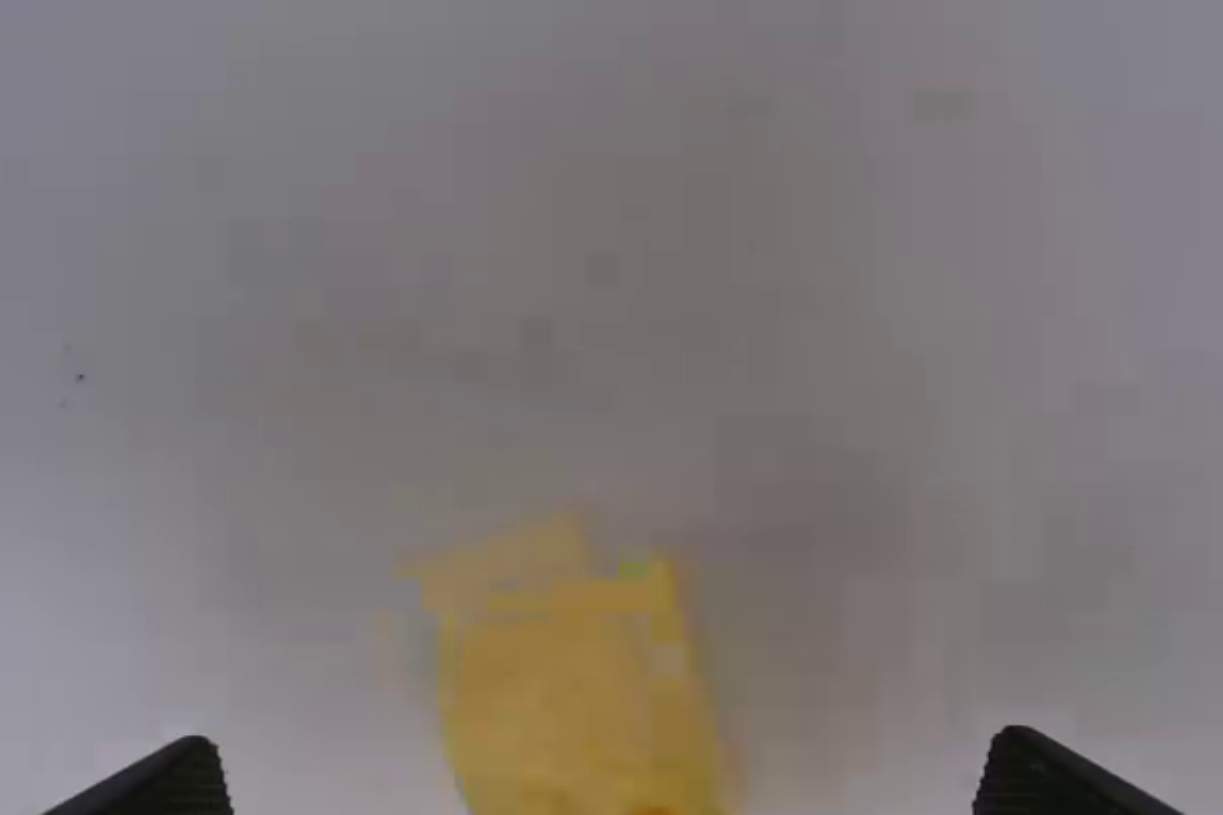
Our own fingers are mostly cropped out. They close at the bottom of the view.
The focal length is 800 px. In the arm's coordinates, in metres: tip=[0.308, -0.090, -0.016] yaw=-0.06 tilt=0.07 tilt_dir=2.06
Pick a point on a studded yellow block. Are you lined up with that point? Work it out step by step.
Studded yellow block: at (573, 710)
Where the gripper would land: (610, 704)
Error right in the image ≈ -0.005 m
Error up in the image ≈ -0.001 m
Image right, in the arm's axes = (cos(yaw), sin(yaw)) = (cos(-0.06), sin(-0.06)) = (0.998, -0.060)
Image up, in the arm's axes = (-sin(yaw), cos(yaw)) = (0.060, 0.998)
Move = error right × image right + error up × image up = -0.005 × (0.998, -0.060) + (-0.001) × (0.060, 0.998) = (-0.005, -0.001) m
Target = tip + move = (0.308, -0.090) + (-0.005, -0.001) = (0.303, -0.091) m
Length of the move = √((-0.005)² + (-0.001)²) = 0.005 m
Lined up (within 0.02 m)? 0.005 < 0.02, so yes
